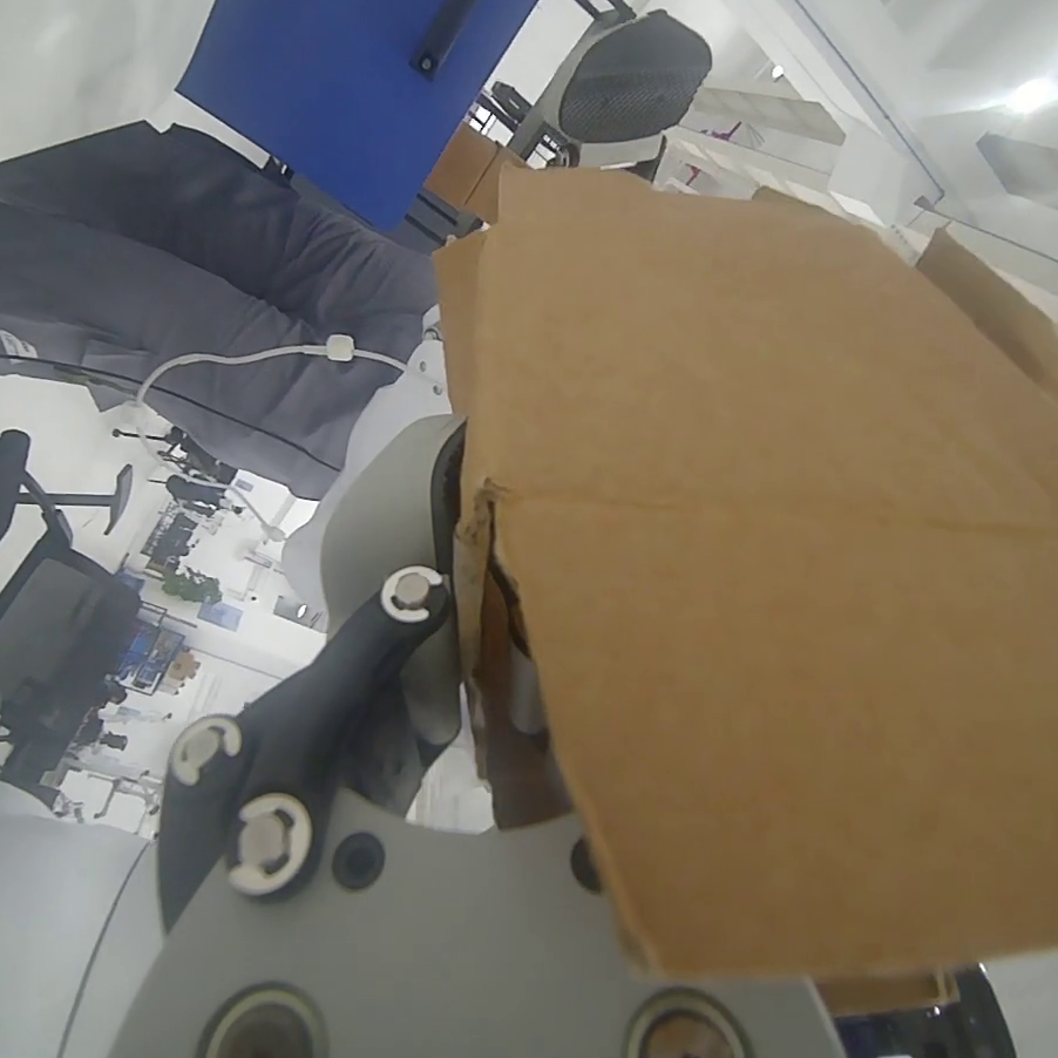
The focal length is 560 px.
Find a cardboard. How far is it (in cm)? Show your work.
Pixel: (467, 175)
Opposite edges: (456, 208), (494, 143)
Apparent size = √((494 − 456)² + (208 − 143)²) = 75 px
Actual size ≈ 8.3 cm
Depth = focal length × actual size / apparent size = 560 × 8.3 / 75 = 62.0 cm
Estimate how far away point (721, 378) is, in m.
0.090
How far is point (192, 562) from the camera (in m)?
5.089
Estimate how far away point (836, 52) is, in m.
4.460
